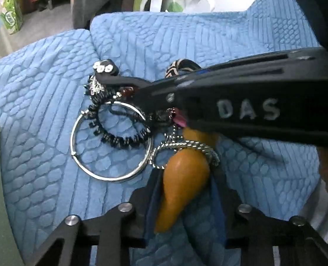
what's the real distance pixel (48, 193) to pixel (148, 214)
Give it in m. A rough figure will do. 0.08 meters
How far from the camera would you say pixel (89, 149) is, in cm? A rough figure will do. 13 centimeters
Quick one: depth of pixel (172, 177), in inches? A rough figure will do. 4 inches
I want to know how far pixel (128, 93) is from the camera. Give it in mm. 139 millimeters
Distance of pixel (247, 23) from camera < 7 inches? no
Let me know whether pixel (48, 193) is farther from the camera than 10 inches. no
